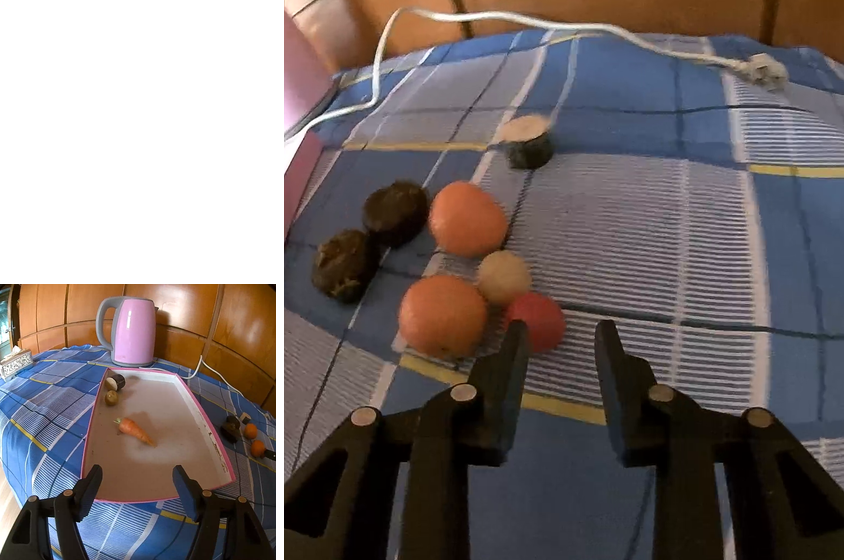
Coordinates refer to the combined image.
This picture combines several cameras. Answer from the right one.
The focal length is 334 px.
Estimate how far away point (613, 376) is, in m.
0.087
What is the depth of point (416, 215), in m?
0.190
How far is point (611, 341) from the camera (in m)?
0.103
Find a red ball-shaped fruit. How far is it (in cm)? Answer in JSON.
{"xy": [539, 321], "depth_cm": 13.2}
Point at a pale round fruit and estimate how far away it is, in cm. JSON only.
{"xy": [504, 277], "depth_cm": 14.8}
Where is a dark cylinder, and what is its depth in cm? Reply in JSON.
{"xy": [528, 142], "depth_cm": 19.9}
